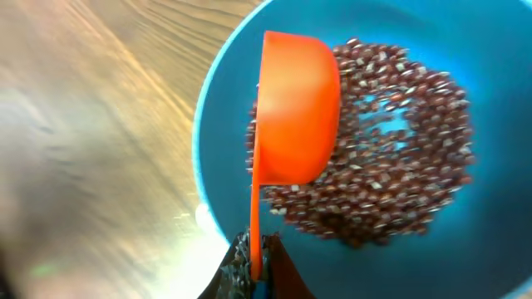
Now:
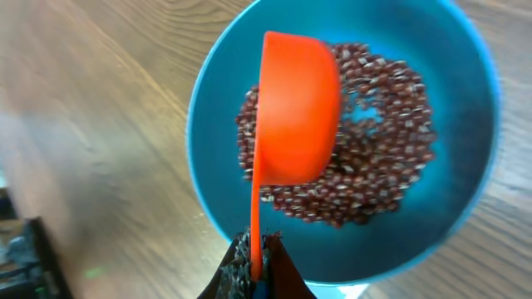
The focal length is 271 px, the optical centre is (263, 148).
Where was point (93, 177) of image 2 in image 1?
[49, 162]
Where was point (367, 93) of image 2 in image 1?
[401, 103]
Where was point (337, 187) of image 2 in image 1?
[362, 204]
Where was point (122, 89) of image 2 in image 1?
[91, 62]
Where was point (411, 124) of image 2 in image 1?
[450, 143]
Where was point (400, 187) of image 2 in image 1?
[430, 209]
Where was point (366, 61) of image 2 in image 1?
[403, 68]
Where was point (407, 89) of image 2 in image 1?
[449, 104]
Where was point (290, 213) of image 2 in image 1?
[302, 228]
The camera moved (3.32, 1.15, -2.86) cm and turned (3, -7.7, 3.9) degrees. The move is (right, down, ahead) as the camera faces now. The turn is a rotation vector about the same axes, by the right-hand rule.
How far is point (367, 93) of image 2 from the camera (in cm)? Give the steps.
Match in image 1: (401, 103)
Lens distortion: small
Without the rotation = (401, 103) rotated by (-3, 7.7, -3.9) degrees = (446, 103)
Shift in x = 446 - 367 = 79 px
Pixels from centre = 446 - 263 = 183 px
Depth = (focal length × move right - pixels from centre × move ahead) / shift = (271 × 3.32 - 183 × (-2.86)) / 79 = (899.72 - (-523.38)) / 79 = 1423.1 / 79 = 18.0 cm
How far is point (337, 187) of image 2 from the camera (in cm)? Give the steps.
Match in image 1: (362, 204)
Lens distortion: small
Without the rotation = (362, 204) rotated by (-3, 7.7, -3.9) degrees = (412, 214)
Shift in x = 412 - 337 = 75 px
Pixels from centre = 412 - 263 = 149 px
Depth = (focal length × move right - pixels from centre × move ahead) / shift = (271 × 3.32 - 149 × (-2.86)) / 75 = (899.72 - (-426.14)) / 75 = 1325.86 / 75 = 17.7 cm
